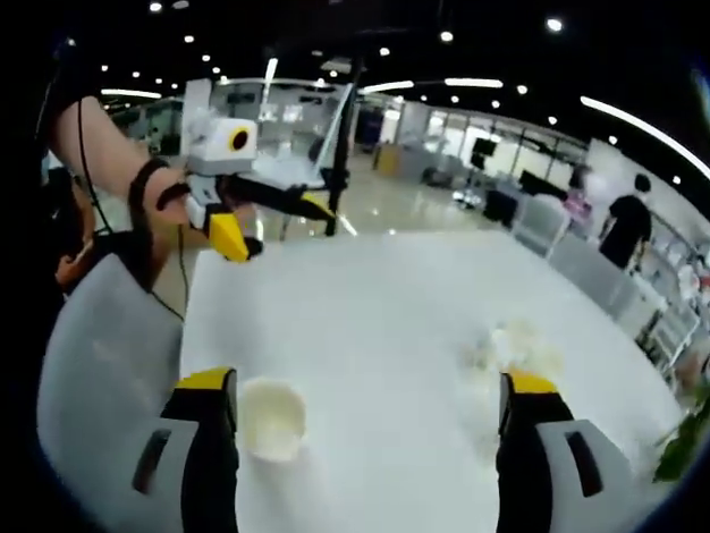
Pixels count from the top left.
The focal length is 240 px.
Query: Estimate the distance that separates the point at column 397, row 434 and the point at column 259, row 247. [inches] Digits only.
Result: 19
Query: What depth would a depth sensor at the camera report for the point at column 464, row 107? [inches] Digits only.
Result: 183
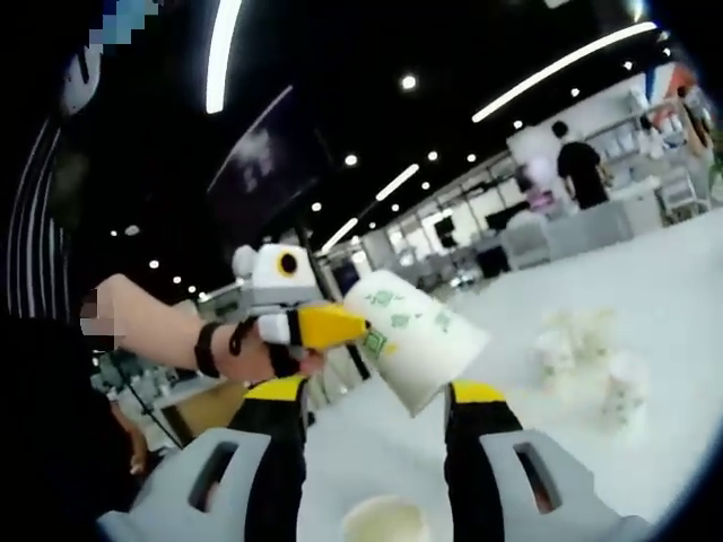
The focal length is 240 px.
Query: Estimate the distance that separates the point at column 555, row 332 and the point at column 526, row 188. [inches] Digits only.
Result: 112
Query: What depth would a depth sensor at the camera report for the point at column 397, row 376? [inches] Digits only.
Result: 5
